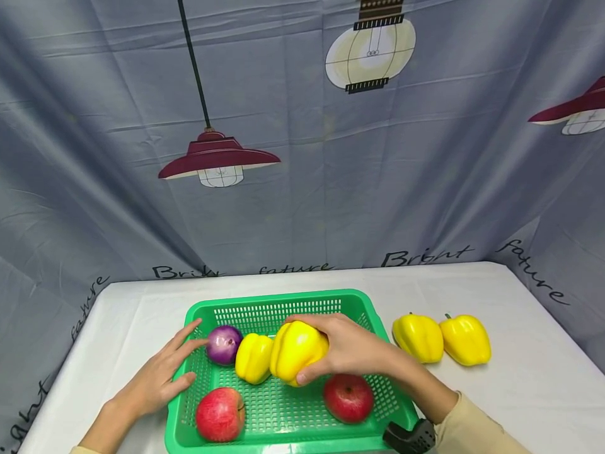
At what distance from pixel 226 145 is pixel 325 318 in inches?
12.83

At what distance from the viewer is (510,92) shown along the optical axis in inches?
19.28

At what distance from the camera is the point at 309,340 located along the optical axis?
1.366ft

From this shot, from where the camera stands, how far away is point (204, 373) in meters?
0.518

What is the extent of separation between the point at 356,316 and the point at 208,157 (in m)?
0.427

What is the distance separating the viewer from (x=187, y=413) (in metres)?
0.426

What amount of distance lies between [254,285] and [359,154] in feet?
1.361

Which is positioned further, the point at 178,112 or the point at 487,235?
the point at 487,235

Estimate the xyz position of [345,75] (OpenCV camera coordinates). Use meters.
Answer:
(0.059, -0.235, 0.428)

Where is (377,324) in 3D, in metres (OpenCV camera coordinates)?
(0.125, 0.184, 0.530)

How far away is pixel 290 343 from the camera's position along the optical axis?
16.35 inches

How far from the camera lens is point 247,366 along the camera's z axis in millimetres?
510

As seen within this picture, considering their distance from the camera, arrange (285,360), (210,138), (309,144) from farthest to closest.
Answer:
(309,144), (210,138), (285,360)

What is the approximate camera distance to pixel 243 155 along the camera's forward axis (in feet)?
1.586

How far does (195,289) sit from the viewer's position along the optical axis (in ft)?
2.328

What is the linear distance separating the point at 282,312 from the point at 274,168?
300 mm

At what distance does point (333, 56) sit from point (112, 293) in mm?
726

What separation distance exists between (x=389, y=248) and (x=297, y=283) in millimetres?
234

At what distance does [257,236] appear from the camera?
0.633 metres

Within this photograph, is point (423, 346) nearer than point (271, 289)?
Yes

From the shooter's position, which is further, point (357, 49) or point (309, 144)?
point (309, 144)

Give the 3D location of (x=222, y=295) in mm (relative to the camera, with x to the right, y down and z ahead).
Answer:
(-193, 181, 690)

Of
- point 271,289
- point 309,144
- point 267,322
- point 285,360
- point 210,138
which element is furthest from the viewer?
point 271,289
